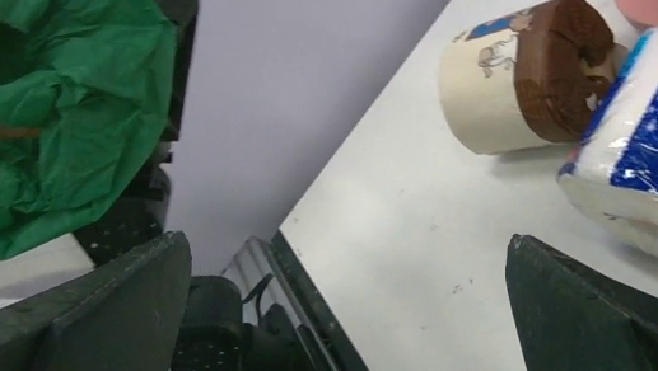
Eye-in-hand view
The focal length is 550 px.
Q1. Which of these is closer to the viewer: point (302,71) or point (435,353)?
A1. Point (435,353).

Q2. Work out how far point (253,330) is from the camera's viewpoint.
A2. 56.2 centimeters.

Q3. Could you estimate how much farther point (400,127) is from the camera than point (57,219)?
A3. 52.1 centimeters.

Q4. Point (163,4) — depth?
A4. 32.4 centimeters.

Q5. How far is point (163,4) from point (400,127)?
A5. 41.6 centimeters.

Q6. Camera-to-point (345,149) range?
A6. 77.7 centimeters.

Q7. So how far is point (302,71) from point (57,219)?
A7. 64.1 centimeters.

